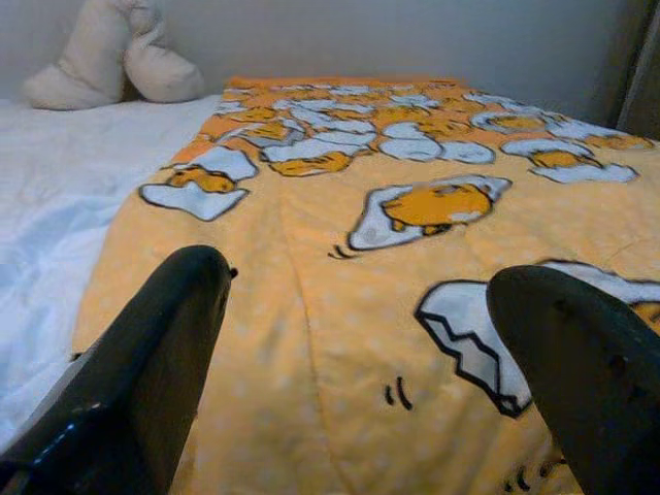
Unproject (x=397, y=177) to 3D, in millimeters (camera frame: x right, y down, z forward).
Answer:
(95, -92, 586)

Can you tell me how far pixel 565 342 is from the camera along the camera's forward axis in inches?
3.02

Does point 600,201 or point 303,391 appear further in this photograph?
point 600,201

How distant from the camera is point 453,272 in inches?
14.45

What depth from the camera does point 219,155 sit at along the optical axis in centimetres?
65.6

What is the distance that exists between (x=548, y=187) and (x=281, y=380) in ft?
1.44

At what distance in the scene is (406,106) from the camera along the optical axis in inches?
41.00

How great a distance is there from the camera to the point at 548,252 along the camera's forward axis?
39.7 cm

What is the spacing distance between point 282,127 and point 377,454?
2.209ft

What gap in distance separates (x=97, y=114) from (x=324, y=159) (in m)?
0.73

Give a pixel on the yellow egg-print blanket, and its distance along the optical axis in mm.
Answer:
(340, 299), 337 mm

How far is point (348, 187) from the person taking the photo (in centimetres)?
55.2

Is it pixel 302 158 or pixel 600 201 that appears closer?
pixel 600 201

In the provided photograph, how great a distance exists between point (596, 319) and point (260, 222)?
408mm

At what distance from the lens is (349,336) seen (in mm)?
319

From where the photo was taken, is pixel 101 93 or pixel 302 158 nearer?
pixel 302 158

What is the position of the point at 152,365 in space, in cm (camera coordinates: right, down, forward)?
(-2.7, 1.8, 6.2)

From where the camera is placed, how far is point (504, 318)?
99 mm
